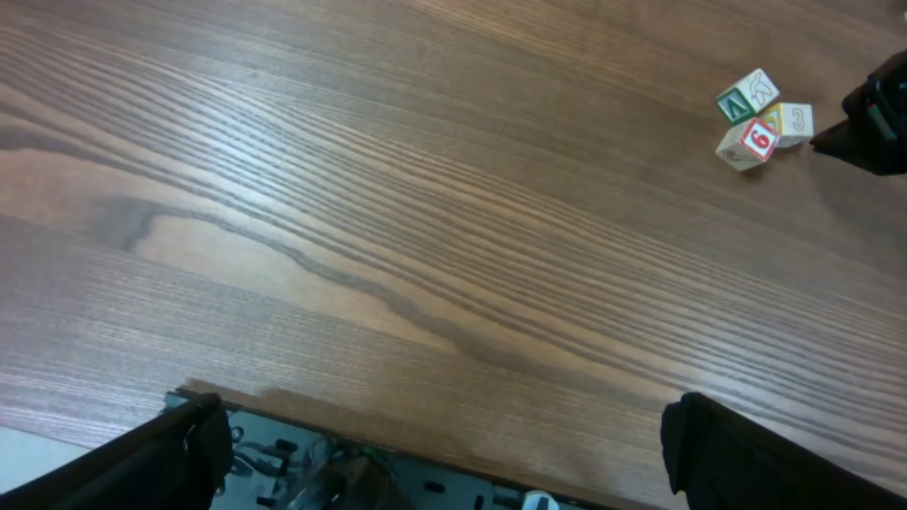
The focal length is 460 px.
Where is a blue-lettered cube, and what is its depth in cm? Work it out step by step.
Location: (751, 94)
Edge pixels: (736, 82), (759, 113)
Span in pixels = √((759 − 736)² + (113 − 82)²) = 39 px
Actual span ≈ 3.3 cm
Depth = focal length × actual span / span in pixels = 460 × 3.3 / 39 = 38.9 cm
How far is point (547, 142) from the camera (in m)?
0.39
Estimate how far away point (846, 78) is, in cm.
43.0
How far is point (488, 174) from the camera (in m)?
0.38
